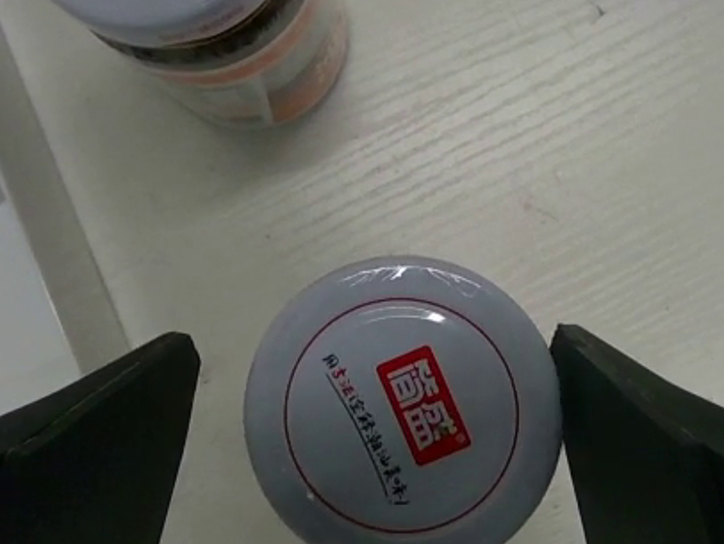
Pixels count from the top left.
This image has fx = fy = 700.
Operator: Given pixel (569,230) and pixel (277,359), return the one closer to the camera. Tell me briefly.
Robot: Pixel (277,359) is the nearer one.
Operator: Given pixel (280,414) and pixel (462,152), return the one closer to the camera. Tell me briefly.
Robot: Pixel (280,414) is the nearer one.
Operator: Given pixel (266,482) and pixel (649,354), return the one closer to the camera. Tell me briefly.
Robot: Pixel (266,482) is the nearer one.
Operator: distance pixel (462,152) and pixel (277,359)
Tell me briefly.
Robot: Roughly 0.124m.
